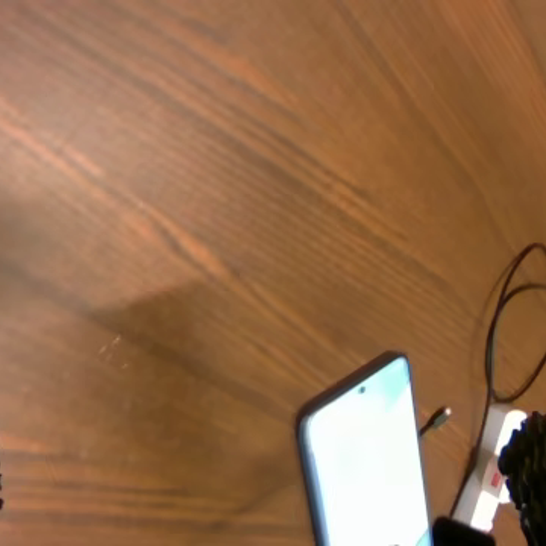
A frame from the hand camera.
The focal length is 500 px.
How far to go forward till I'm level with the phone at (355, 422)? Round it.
4 inches
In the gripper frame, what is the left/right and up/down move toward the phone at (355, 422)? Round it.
right by 2 inches, down by 3 inches
